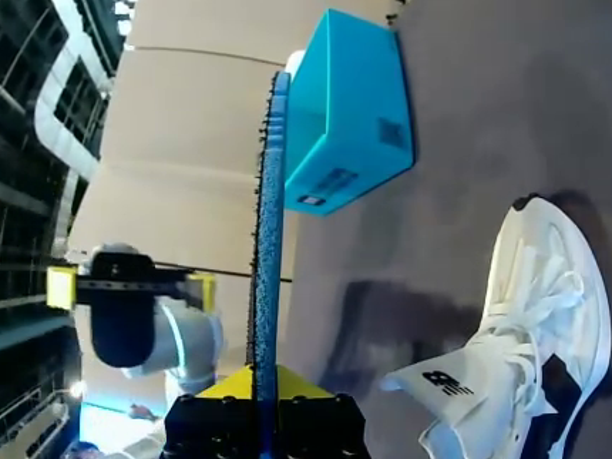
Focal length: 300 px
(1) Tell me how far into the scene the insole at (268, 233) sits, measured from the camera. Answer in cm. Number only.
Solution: 9.0
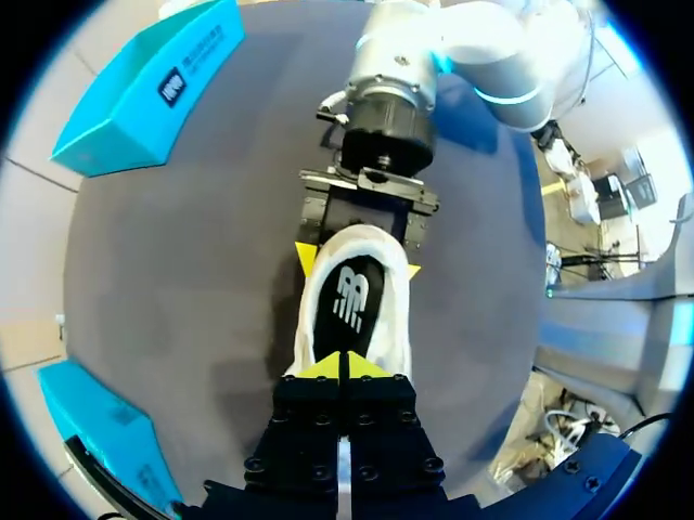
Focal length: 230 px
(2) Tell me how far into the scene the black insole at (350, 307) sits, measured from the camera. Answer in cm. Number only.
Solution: 21.5
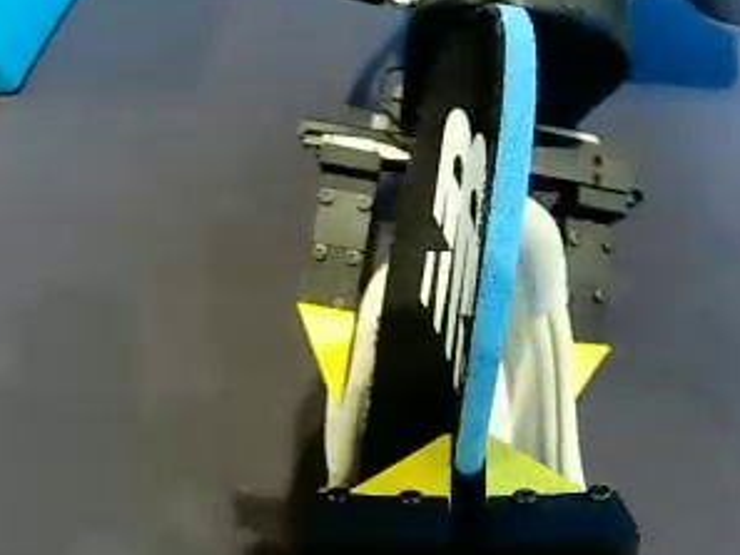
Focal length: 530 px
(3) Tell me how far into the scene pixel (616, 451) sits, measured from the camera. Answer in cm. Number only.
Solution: 21.9
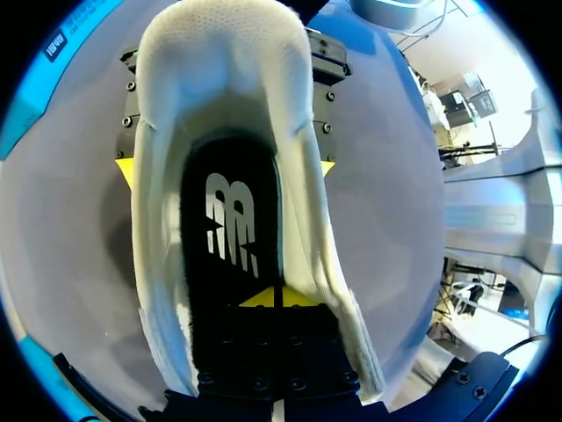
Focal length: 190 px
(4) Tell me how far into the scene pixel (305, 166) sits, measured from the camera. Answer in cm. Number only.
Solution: 6.5
